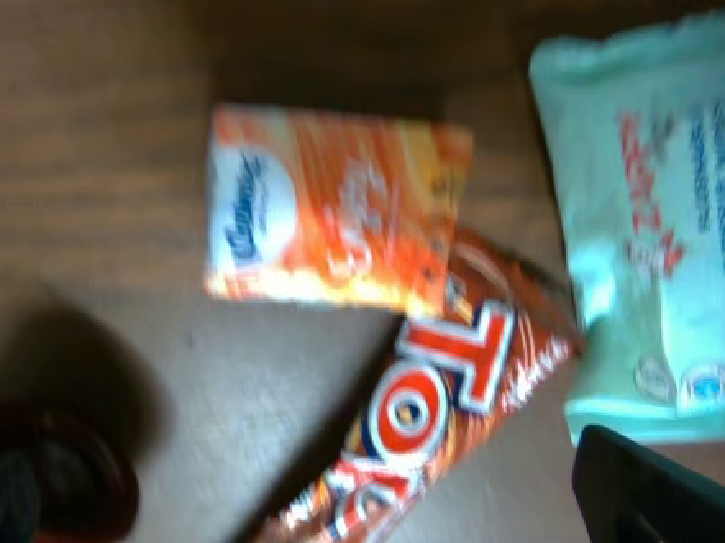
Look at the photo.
The approach depth from the fingertips to the light-blue packet seen at (681, 104) is about 7.6 cm.
Aiming the tool tip at the light-blue packet seen at (681, 104) without moving forward requires 10.2 cm to the right and 5.8 cm up.
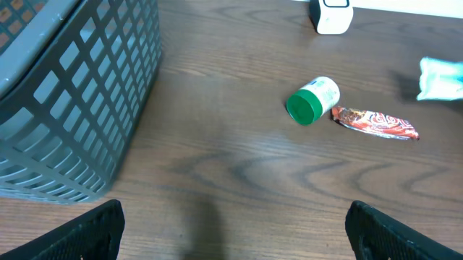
The approach depth from the fingertips to the bottle seen at (315, 97) is about 33.3 cm.
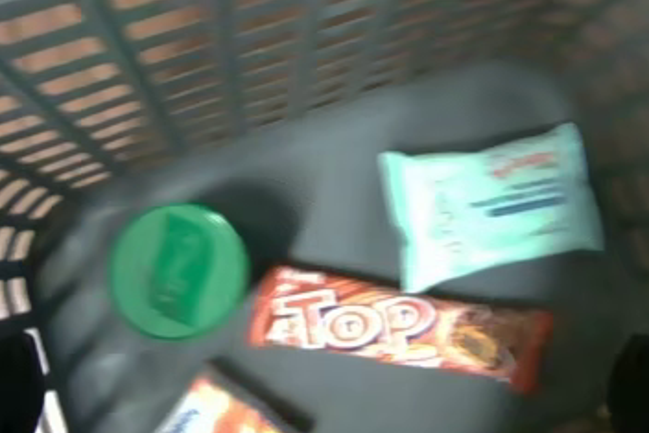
The approach depth from the fingertips to the packet seen at (491, 207) is about 24.7 cm.
